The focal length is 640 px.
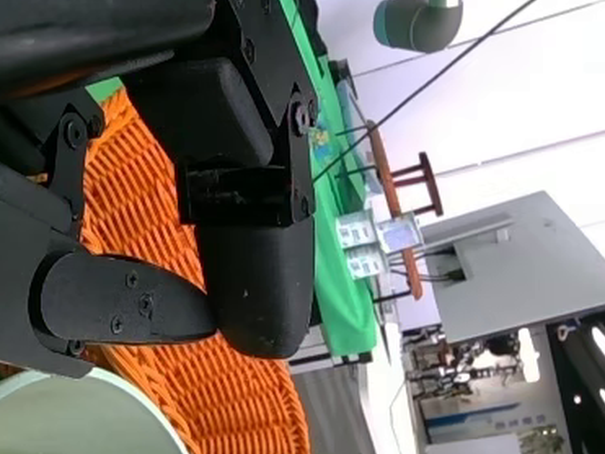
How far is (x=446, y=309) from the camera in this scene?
56.04 inches

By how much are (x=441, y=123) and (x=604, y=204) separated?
59.2 cm

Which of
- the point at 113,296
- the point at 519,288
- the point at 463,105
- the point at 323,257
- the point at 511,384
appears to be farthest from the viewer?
the point at 511,384

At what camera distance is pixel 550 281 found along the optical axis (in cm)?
137.8

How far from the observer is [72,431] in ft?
0.725

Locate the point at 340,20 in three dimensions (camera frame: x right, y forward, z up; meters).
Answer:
(0.111, 1.947, 0.628)

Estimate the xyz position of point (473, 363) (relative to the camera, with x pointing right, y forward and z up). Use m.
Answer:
(1.361, 5.366, -1.093)

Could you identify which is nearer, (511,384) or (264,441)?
(264,441)

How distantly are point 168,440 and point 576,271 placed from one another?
1297 mm

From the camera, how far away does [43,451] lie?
0.726ft

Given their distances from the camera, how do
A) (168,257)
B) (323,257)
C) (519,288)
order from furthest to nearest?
1. (519,288)
2. (323,257)
3. (168,257)

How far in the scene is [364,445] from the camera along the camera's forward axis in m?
1.107

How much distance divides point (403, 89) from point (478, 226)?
0.647 metres

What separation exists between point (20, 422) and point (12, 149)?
0.128 meters

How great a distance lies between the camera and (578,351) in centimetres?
526.0

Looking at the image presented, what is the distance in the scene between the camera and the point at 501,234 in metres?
1.573

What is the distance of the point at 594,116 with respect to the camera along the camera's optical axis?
2.045m

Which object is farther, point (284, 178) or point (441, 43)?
point (441, 43)

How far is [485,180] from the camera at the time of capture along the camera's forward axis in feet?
7.129

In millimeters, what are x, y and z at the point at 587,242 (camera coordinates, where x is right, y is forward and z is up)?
(608, 1446, -32)

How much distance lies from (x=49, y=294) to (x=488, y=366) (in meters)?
5.575

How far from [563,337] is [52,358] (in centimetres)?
577.6

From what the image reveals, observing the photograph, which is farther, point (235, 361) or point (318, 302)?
point (318, 302)
